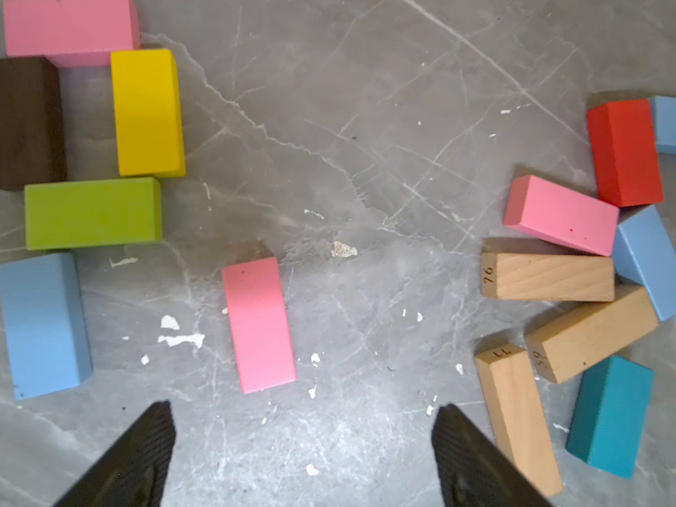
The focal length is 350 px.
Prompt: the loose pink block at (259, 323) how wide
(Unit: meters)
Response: I'd put it at 0.028 m.

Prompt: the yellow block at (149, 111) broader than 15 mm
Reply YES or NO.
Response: YES.

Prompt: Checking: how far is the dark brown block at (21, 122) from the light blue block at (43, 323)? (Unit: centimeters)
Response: Best guess: 9.1 cm.

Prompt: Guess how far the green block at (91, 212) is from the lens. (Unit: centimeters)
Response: Estimated at 17.1 cm.

